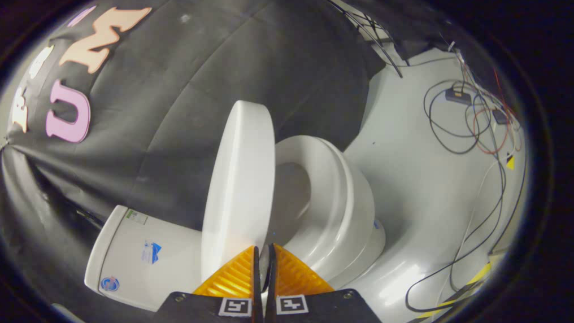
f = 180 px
The tank at (145, 255) or the black cloth wall at (213, 80), which one's closer?
The tank
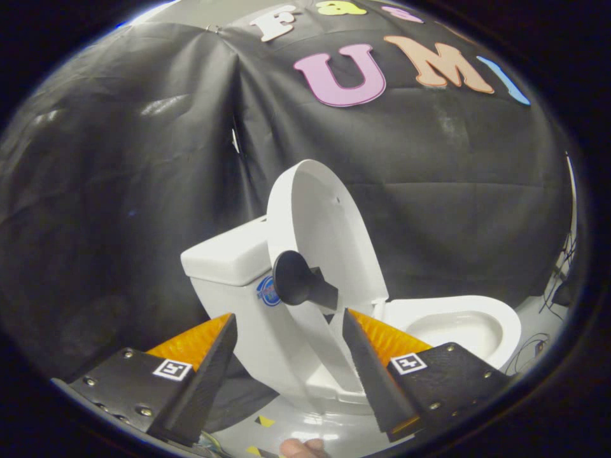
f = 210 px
The spot at (271, 299) or the spot at (397, 338), which one's closer?
The spot at (397, 338)
